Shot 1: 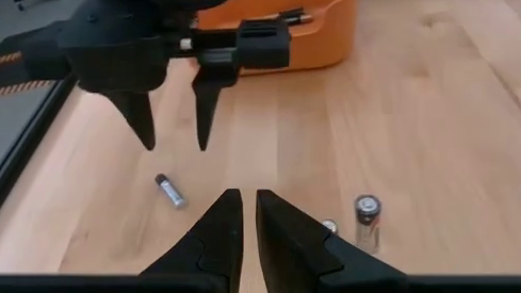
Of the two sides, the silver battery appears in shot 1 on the left.
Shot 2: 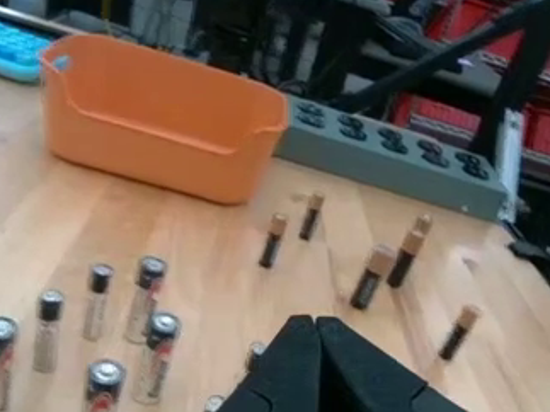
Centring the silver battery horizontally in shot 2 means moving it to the right.
